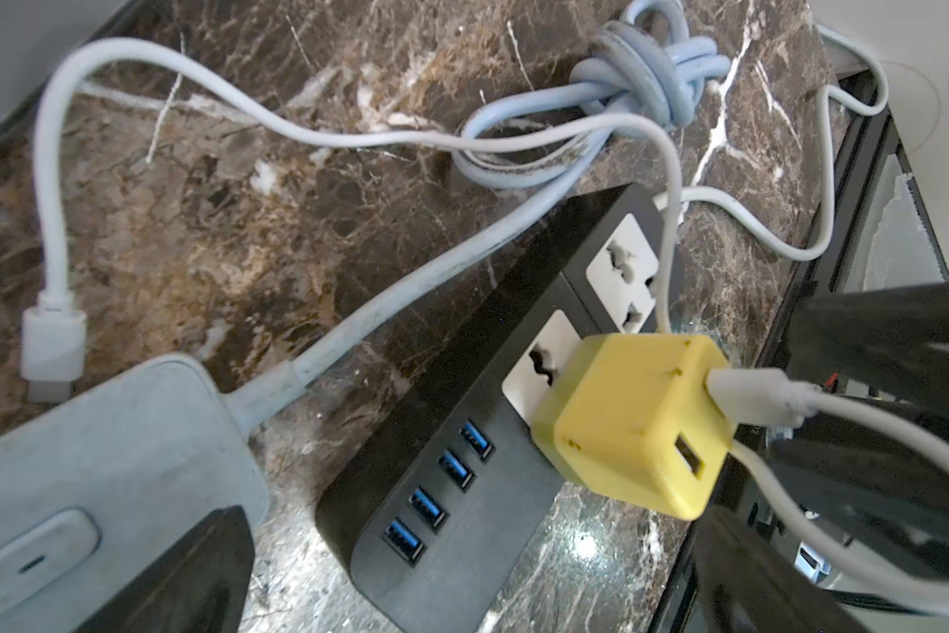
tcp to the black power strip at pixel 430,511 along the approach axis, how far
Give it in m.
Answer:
About 0.022 metres, forward only.
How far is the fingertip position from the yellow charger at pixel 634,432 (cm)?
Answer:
approx 4.6 centimetres
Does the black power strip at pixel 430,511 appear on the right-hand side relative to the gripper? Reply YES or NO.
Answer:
NO
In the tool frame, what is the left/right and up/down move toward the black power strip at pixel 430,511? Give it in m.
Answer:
You'd move 0.010 metres left and 0.022 metres down.
